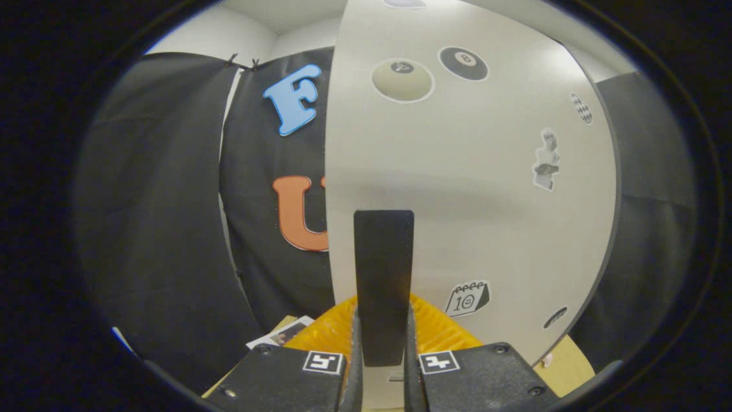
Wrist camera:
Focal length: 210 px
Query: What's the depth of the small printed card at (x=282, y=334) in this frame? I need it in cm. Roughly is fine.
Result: 42cm.
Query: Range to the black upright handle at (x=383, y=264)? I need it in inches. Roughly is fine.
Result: 4in.
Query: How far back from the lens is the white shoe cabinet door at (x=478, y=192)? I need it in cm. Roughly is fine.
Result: 13cm.
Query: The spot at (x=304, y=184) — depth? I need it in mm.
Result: 652mm.
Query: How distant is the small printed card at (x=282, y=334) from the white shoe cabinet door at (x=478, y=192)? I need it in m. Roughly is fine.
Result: 0.56m.
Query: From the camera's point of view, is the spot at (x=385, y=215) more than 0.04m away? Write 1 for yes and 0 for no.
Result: 1
